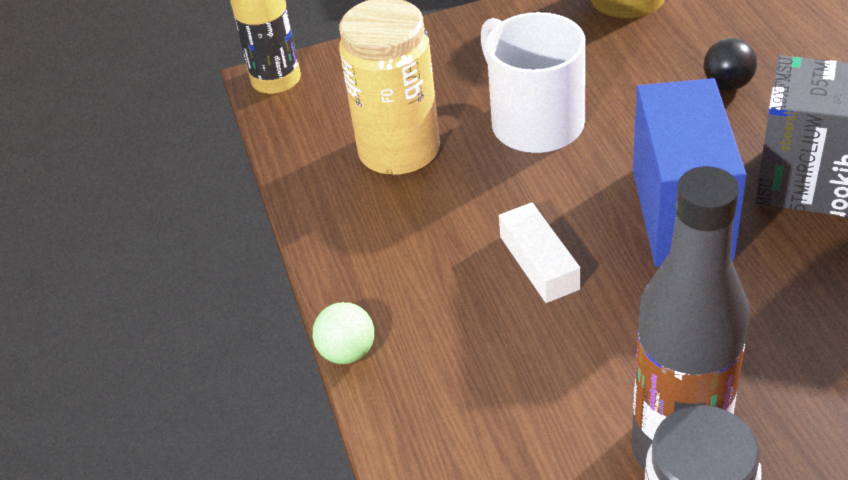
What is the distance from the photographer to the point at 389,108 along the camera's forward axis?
0.90 m

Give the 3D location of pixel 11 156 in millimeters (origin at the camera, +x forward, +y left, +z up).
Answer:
(2011, 710, 144)

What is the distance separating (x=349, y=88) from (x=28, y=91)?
1.41 metres

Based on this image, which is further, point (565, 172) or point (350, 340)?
point (565, 172)

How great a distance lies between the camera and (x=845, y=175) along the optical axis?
33.40 inches

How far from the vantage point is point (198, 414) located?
5.221 feet

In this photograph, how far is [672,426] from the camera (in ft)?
2.10

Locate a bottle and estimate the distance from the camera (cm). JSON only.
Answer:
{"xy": [691, 311], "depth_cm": 62.3}

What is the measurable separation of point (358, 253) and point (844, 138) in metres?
0.36

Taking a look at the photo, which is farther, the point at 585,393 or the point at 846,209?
the point at 846,209

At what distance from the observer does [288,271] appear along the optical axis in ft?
2.93

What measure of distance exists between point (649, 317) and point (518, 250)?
228 mm

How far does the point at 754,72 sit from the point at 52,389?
1.10m

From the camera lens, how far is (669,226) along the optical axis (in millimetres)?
829

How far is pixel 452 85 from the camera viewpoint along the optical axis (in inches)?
40.50

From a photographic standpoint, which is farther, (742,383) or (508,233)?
(508,233)

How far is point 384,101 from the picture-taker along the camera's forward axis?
35.13 inches

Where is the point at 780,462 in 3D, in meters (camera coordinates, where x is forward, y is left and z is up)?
(0.737, -0.225, -0.140)

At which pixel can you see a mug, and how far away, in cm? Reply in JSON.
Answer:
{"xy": [535, 95], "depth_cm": 91.5}
